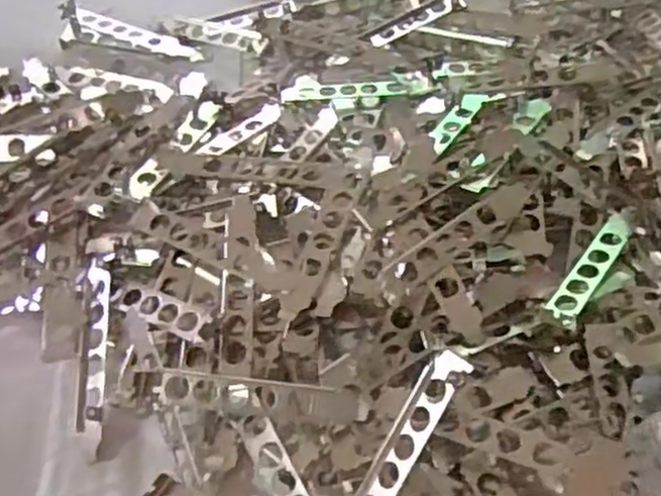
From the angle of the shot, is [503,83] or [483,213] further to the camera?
[503,83]

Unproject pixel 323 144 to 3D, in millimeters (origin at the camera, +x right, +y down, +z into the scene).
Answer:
(-4, -69, 491)

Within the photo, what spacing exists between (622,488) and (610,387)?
0.06 meters

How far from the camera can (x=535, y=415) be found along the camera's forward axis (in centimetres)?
38.4

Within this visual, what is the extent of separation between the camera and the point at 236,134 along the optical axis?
0.52 m

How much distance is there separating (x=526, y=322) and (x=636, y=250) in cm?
9.9

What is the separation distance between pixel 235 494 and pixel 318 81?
325 mm

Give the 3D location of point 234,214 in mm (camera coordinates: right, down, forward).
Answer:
(-58, -20, 450)

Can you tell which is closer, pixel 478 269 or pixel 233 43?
pixel 478 269

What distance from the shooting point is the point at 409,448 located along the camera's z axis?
35.5cm

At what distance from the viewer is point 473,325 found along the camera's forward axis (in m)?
0.39

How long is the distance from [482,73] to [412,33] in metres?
0.08

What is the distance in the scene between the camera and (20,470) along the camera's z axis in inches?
16.04

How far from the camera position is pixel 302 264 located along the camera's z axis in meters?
0.43

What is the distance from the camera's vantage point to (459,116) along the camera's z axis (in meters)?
0.50

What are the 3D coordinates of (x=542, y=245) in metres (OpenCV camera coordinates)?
(0.128, -0.001, 0.431)

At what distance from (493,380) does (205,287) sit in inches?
6.98

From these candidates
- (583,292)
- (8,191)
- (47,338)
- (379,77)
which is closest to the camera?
(583,292)

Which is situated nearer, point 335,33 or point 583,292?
point 583,292

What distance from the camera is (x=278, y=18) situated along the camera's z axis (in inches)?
23.65

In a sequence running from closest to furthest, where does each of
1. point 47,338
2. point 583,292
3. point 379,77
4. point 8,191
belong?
point 583,292 → point 47,338 → point 8,191 → point 379,77

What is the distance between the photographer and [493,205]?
43.4 cm
